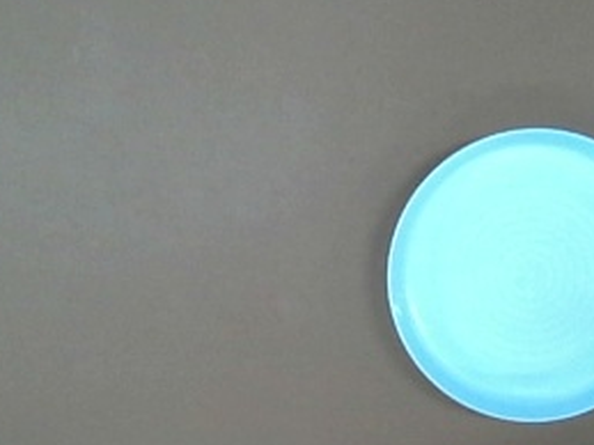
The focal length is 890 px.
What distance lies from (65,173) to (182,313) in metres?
0.118

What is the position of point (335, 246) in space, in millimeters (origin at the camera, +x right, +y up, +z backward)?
(26, -16, -586)

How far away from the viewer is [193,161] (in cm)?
60.0

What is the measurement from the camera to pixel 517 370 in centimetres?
56.3

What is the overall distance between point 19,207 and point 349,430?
0.262 m

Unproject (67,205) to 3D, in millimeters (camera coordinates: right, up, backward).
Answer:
(-148, 9, -612)

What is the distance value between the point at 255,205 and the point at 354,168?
6.8 cm

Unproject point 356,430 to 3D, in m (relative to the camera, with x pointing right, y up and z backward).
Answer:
(0.040, -0.139, -0.583)

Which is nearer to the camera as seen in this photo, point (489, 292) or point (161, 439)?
point (489, 292)

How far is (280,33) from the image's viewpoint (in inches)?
23.27

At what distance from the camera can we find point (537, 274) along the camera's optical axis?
0.560 metres

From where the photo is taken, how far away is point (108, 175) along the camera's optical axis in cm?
60.8

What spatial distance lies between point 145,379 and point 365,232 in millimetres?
178

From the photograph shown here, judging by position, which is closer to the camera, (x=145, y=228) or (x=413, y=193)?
(x=413, y=193)

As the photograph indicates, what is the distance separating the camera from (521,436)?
56.7cm

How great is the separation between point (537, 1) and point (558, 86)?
5.4 centimetres

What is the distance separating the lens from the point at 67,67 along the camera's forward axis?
61.2 centimetres

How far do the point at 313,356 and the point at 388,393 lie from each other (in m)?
0.056

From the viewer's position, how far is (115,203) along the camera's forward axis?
1.993 ft

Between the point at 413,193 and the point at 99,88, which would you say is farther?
the point at 99,88

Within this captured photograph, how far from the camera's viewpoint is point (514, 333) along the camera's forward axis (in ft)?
1.845
